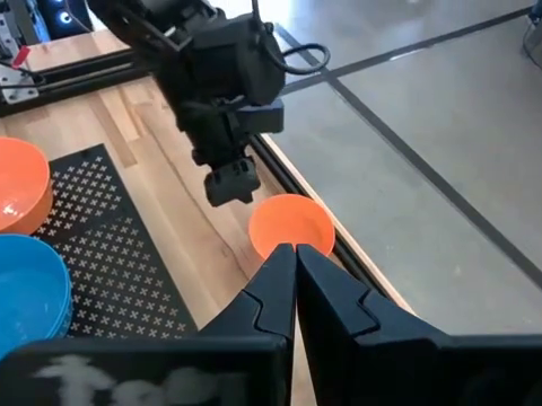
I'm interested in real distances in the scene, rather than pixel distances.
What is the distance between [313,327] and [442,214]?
5.737 ft

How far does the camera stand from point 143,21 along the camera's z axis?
12.25 inches

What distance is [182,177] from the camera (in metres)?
0.595

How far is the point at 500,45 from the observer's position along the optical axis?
8.333ft

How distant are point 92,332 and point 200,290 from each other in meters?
0.181

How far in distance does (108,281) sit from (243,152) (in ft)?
0.633

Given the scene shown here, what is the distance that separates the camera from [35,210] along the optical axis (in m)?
0.337

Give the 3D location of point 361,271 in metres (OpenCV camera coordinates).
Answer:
(0.128, 0.096, 0.522)

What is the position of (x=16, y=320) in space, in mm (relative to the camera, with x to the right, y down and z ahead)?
(-214, 99, 306)

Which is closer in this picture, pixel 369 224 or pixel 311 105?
pixel 369 224

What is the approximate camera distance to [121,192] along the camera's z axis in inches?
16.07

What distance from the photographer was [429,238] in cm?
158.2

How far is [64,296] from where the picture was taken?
1.008 ft

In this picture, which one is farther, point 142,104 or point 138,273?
point 142,104

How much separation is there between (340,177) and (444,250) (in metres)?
0.544

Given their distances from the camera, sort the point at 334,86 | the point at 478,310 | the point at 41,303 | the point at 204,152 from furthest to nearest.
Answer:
the point at 334,86 → the point at 478,310 → the point at 204,152 → the point at 41,303

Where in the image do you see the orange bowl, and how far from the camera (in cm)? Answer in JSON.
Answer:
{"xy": [293, 227], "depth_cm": 55.1}

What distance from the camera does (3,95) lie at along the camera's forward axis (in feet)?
2.067
